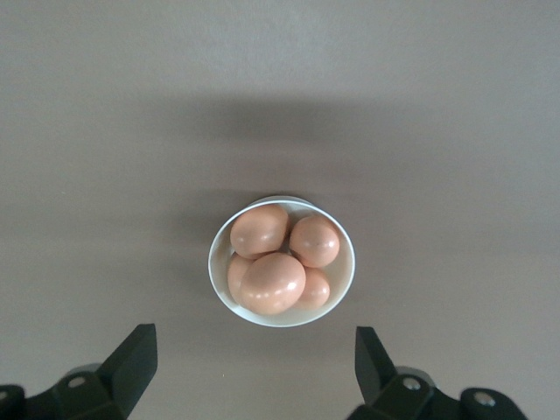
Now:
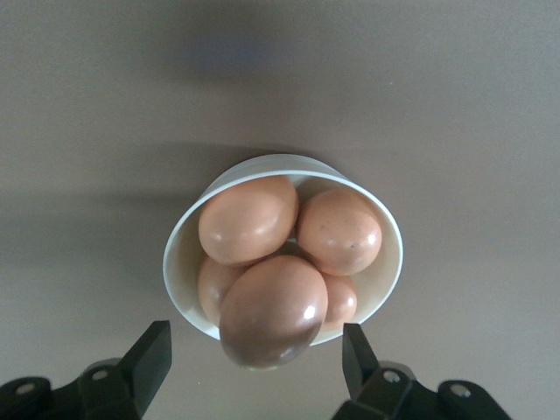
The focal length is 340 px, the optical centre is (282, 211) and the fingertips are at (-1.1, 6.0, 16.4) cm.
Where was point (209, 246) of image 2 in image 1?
[236, 245]
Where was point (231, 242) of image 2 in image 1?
[248, 242]
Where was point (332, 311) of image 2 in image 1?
[310, 293]
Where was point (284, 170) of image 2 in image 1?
[280, 202]
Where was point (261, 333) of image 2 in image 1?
[263, 293]
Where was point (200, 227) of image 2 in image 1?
[231, 235]
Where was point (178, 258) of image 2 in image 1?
[217, 256]
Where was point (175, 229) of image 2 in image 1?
[216, 236]
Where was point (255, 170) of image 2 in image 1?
[263, 202]
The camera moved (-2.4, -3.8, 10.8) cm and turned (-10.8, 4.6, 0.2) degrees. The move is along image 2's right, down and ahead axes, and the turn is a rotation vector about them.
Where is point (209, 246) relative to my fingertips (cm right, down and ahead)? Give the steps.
Same point in image 1: (236, 245)
Lens distortion: small
Without the rotation = (236, 245) rotated by (10.8, -4.6, -0.2) degrees = (208, 181)
Disparity in y = 181 - 246 = -65 px
Pixels from centre = 181 - 211 = -30 px
Depth = (focal length * move down - pixels from centre * move ahead) / disparity = (340 * (-3.8) - (-30) * 10.8) / (-65) = (-1292 - (-324)) / (-65) = -968 / (-65) = 14.9 cm
Right of the camera = (x - centre x) * depth / focal length = (209 - 282) * 14.9 / 340 = -3.2 cm
Down from the camera = (y - centre y) * depth / focal length = (246 - 211) * 14.9 / 340 = 1.5 cm
Offset = (right, down, depth) - fingertips = (-3.2, 1.5, 14.9) - (-1.1, 6.0, 16.4) = (-2.1, -4.5, -1.5) cm
Would the fingertips close on that exact spot? no
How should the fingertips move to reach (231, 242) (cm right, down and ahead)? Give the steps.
Same point in image 1: (248, 242)
Lens distortion: small
Without the rotation = (248, 242) rotated by (10.8, -4.6, -0.2) degrees = (220, 178)
Disparity in y = 178 - 242 = -64 px
Pixels from centre = 178 - 211 = -33 px
Depth = (focal length * move down - pixels from centre * move ahead) / disparity = (340 * (-3.8) - (-33) * 10.8) / (-64) = (-1292 - (-356.4)) / (-64) = -935.6 / (-64) = 14.6 cm
Right of the camera = (x - centre x) * depth / focal length = (231 - 282) * 14.6 / 340 = -2.2 cm
Down from the camera = (y - centre y) * depth / focal length = (242 - 211) * 14.6 / 340 = 1.3 cm
Offset = (right, down, depth) - fingertips = (-2.2, 1.3, 14.6) - (-1.1, 6.0, 16.4) = (-1.1, -4.7, -1.8) cm
Would the fingertips close on that exact spot? no
